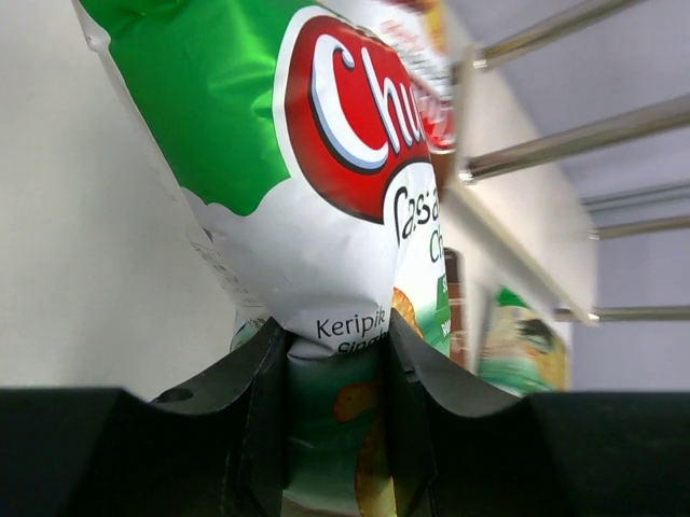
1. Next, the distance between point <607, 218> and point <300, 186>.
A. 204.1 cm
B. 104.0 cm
B. 104.0 cm
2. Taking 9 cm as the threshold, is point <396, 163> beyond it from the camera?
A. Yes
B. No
A. Yes
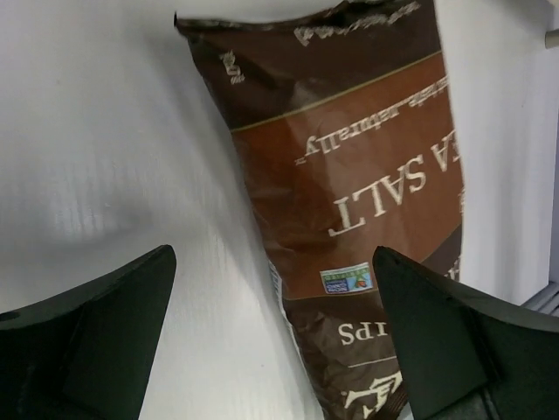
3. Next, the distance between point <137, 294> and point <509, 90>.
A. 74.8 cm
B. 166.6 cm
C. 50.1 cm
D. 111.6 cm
C. 50.1 cm
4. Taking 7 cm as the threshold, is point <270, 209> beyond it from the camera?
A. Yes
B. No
A. Yes
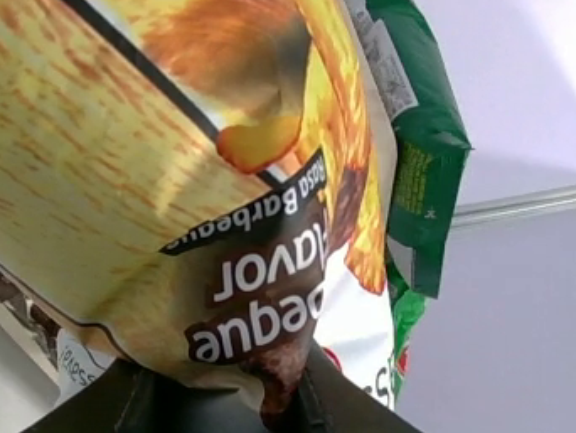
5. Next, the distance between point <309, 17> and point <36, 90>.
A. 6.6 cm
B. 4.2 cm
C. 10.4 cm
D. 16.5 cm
B. 4.2 cm
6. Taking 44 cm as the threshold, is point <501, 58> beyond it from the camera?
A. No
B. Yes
B. Yes
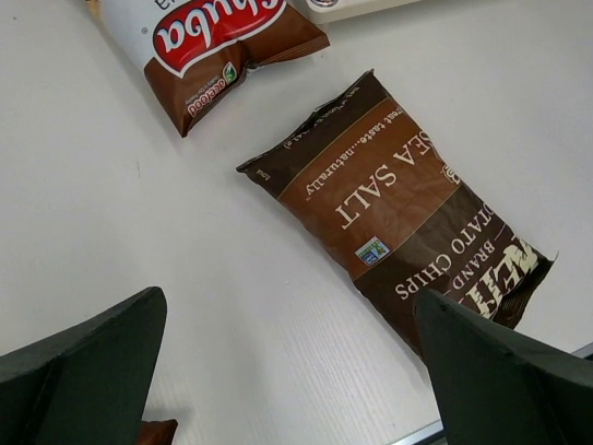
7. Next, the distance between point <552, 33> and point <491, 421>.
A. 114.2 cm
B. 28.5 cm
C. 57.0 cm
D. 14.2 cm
C. 57.0 cm
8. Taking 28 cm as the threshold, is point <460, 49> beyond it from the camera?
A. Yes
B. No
A. Yes
